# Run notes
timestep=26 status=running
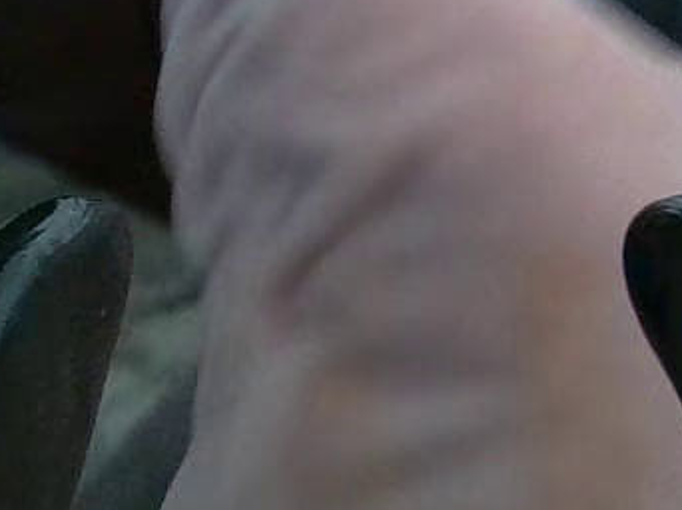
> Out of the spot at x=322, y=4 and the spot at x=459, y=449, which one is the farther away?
the spot at x=322, y=4
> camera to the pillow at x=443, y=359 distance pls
about 0.135 meters
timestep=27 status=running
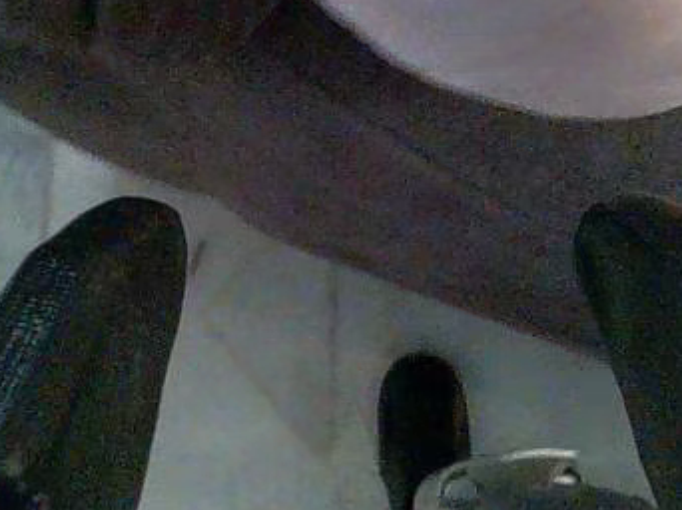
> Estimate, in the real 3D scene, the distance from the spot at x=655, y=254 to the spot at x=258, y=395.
about 0.591 meters
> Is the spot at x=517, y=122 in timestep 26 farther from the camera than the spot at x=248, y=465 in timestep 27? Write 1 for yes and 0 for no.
0
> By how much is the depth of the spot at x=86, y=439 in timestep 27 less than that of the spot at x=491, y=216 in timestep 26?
0.066 meters
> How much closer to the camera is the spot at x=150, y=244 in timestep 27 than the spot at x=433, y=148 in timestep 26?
0.053 meters
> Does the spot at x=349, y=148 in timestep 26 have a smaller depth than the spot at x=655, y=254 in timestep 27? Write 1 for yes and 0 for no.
0
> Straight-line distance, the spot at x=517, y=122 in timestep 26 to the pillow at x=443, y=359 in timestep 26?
about 0.046 meters
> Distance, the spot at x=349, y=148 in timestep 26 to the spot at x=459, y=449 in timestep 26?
about 0.061 meters
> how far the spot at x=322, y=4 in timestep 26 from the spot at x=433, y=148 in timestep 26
about 0.049 meters
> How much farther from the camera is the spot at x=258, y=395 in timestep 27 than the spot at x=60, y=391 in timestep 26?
0.573 meters
